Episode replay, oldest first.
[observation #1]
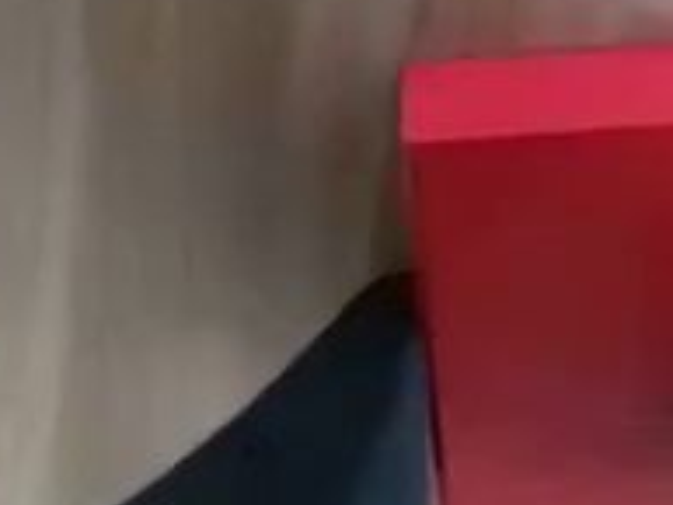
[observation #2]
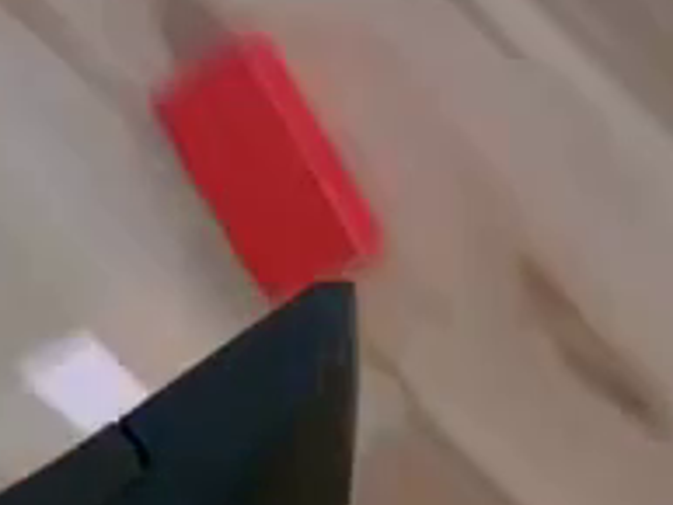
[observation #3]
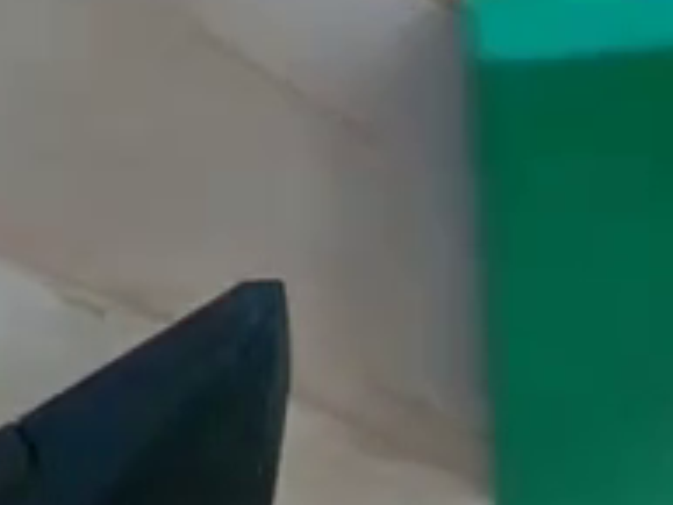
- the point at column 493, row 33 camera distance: 10.2 cm
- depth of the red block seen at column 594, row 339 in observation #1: 9.1 cm
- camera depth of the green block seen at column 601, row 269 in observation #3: 11.6 cm
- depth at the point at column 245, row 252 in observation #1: 10.5 cm
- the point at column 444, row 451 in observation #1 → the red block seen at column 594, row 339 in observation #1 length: 1.7 cm
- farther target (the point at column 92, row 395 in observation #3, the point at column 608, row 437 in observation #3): the point at column 608, row 437 in observation #3
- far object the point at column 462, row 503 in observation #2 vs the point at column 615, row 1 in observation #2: the point at column 462, row 503 in observation #2
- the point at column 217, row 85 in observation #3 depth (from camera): 11.2 cm
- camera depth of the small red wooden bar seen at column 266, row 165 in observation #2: 27.6 cm
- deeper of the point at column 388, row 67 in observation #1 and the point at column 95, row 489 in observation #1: the point at column 95, row 489 in observation #1
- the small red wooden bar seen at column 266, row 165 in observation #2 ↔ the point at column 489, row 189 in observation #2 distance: 5.4 cm
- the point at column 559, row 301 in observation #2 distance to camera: 26.6 cm
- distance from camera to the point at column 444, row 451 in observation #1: 9.8 cm
